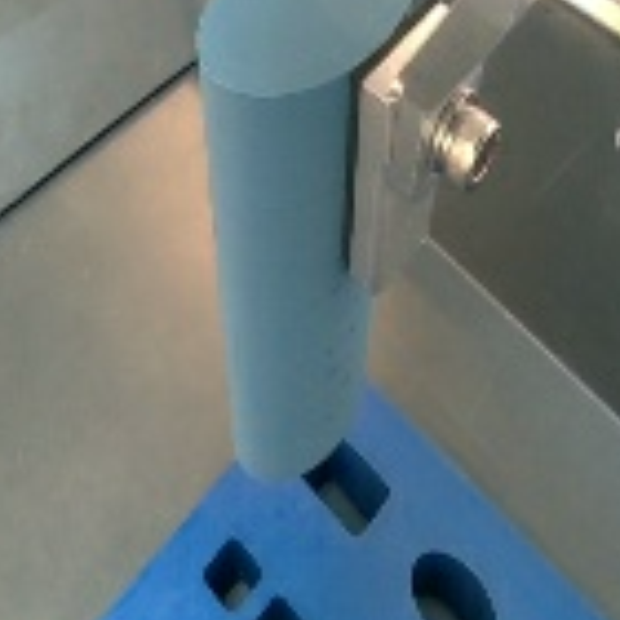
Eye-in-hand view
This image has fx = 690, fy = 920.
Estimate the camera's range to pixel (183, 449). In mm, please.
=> 426 millimeters
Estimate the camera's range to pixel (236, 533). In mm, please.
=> 351 millimeters
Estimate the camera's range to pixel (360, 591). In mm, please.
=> 339 millimeters
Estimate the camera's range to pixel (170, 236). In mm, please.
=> 504 millimeters
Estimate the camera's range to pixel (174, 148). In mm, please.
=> 546 millimeters
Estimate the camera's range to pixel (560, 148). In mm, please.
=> 417 millimeters
